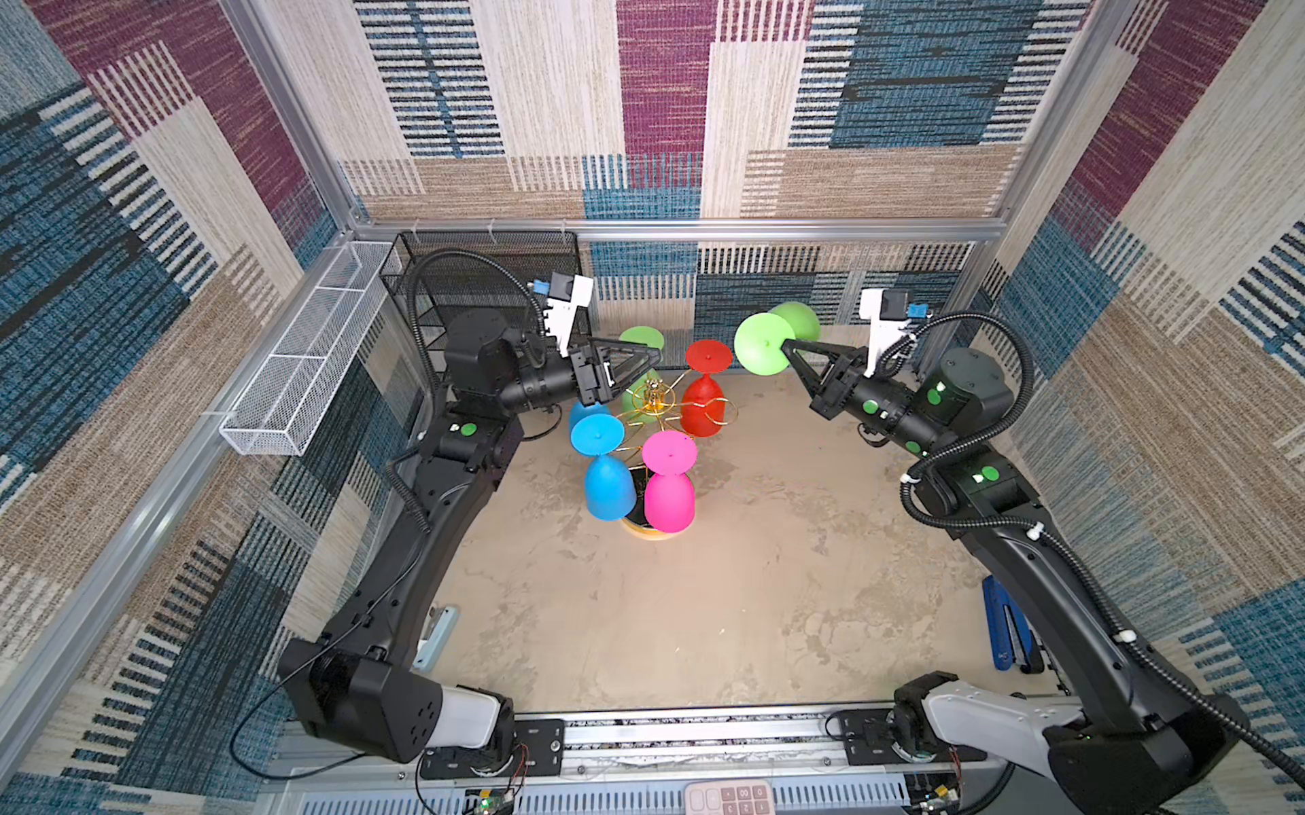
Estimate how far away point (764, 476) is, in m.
1.04
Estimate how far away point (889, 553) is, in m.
0.94
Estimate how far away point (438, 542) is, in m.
0.46
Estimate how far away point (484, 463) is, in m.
0.50
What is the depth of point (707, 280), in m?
1.08
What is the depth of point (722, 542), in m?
0.95
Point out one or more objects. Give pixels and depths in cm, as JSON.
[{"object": "pink wine glass", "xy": [669, 503], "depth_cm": 77.3}]
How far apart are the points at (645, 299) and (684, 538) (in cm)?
51.4
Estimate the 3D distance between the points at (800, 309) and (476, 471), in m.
0.48
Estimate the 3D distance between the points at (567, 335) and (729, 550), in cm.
55.3
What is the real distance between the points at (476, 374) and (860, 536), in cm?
76.7
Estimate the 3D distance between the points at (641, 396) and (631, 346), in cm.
22.2
